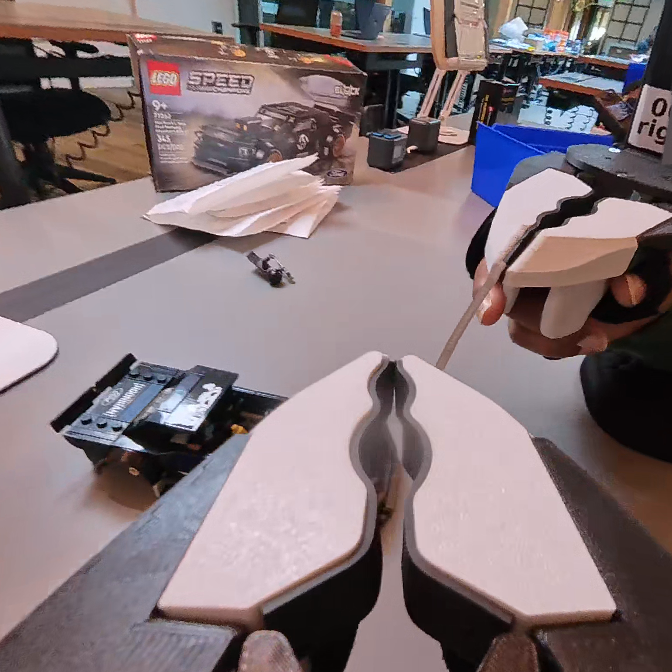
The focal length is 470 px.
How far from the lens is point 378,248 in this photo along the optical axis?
53.9 cm

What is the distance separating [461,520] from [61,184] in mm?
2606

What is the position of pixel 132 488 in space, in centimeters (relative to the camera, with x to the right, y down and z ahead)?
(-10.1, 7.9, 24.6)

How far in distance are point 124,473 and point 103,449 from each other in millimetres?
23

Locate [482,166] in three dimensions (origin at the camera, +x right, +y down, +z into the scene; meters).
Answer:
(0.239, -0.266, 0.768)

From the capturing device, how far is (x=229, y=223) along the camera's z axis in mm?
527

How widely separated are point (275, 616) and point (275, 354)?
0.296 meters

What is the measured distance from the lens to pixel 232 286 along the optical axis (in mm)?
438

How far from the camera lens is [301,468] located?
85mm

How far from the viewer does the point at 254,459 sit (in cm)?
8.9

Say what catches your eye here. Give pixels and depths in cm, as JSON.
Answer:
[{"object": "part-built black lego car", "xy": [152, 410], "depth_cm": 24.8}, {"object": "thin grey strip", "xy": [462, 325], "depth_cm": 17.3}, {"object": "grey table", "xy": [322, 319], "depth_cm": 40.1}, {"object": "lego box", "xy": [249, 112], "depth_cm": 61.3}]

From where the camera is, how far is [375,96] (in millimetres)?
4193

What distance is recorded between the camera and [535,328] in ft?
0.815

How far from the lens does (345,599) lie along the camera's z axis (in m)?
0.066

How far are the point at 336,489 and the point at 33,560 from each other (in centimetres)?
19.9
